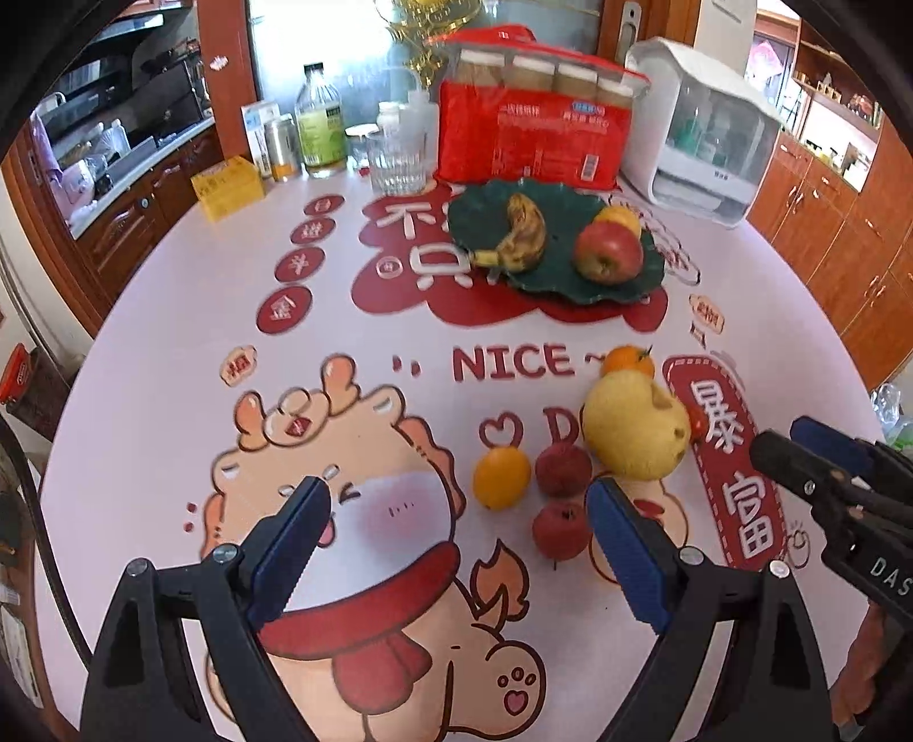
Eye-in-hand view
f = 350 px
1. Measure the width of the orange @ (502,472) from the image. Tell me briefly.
About 3.7cm, judging by the image.
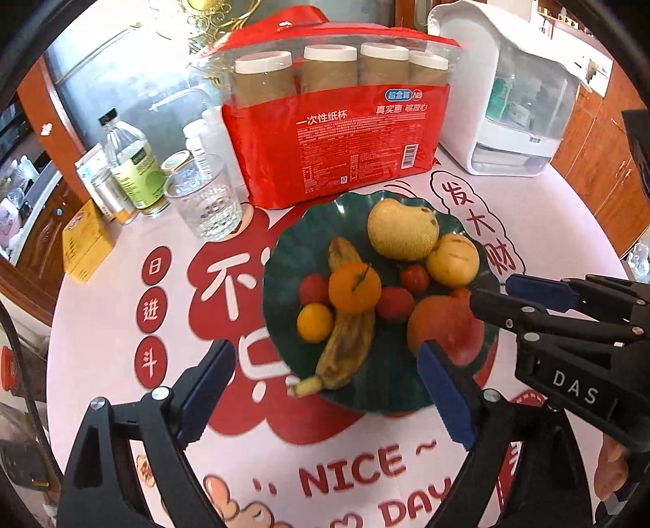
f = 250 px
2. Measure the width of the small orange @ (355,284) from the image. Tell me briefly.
About 3.9cm, judging by the image.
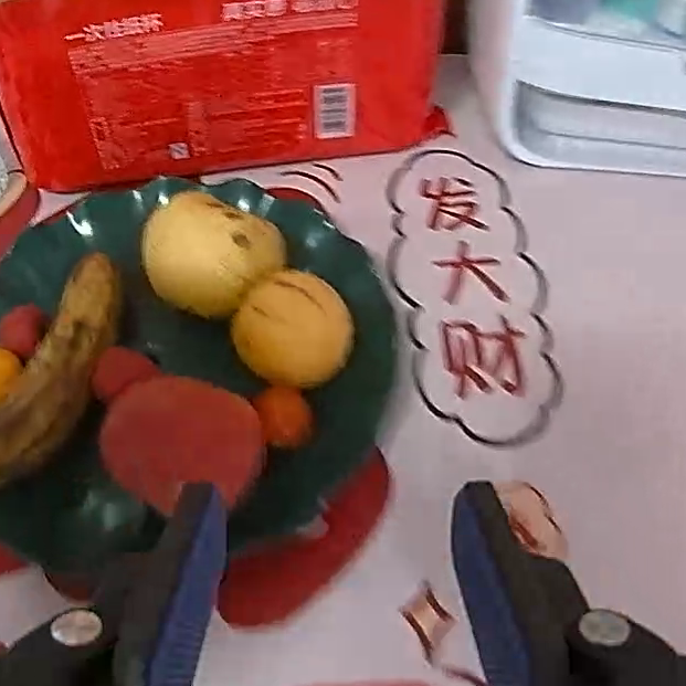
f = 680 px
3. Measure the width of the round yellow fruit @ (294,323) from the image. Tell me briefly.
About 5.3cm, judging by the image.
